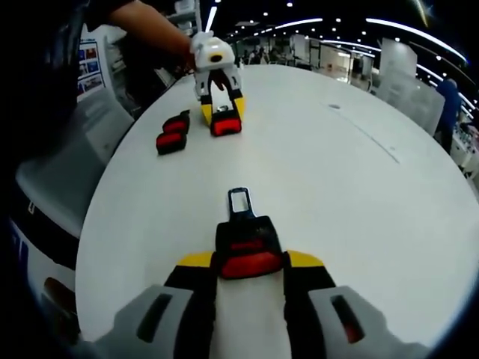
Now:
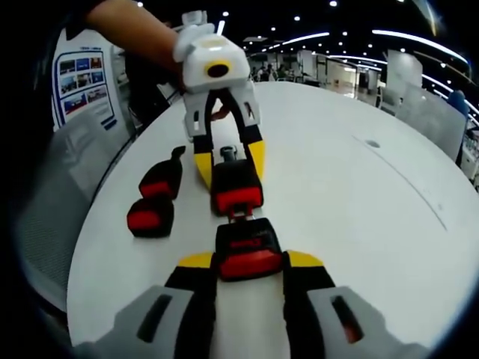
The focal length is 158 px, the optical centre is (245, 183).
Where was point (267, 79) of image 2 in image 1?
[259, 62]
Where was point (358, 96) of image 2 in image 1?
[352, 81]
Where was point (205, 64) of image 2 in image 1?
[209, 55]
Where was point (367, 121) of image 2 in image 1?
[340, 94]
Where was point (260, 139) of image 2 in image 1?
[241, 96]
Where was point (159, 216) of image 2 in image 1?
[180, 135]
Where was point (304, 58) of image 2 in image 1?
[296, 42]
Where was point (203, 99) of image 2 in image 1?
[206, 75]
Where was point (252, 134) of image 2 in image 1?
[236, 94]
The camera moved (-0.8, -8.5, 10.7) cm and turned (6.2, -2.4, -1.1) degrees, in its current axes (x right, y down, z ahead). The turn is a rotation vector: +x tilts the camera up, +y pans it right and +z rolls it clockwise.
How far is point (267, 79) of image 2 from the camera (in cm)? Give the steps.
Match in image 1: (259, 62)
Lens distortion: too large to triangulate
Estimated depth ~ 450.2 cm
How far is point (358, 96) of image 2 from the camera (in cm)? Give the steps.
Match in image 1: (352, 81)
Lens distortion: too large to triangulate
Estimated depth ~ 377.8 cm
